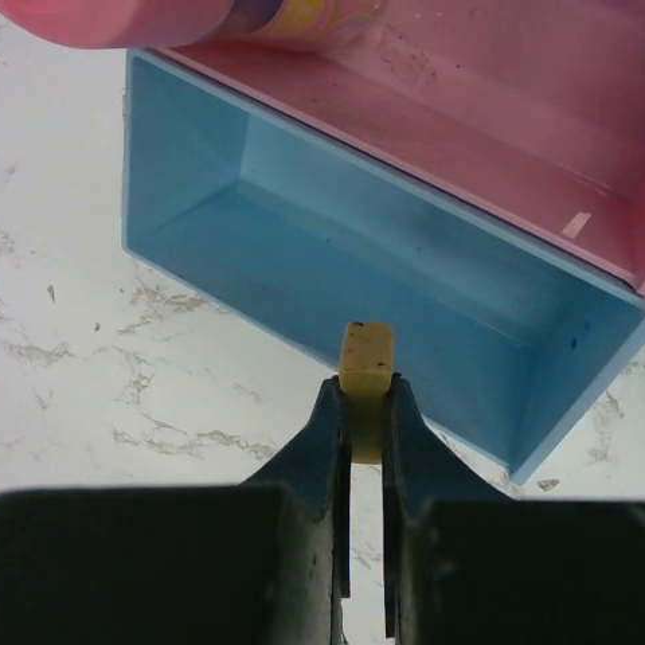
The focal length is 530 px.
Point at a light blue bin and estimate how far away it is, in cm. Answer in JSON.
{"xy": [296, 229], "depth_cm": 24.1}
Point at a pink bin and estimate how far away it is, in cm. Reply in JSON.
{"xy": [604, 124], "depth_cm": 18.1}
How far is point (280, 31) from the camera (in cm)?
14.8
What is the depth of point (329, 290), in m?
0.214
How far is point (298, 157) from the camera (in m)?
0.228
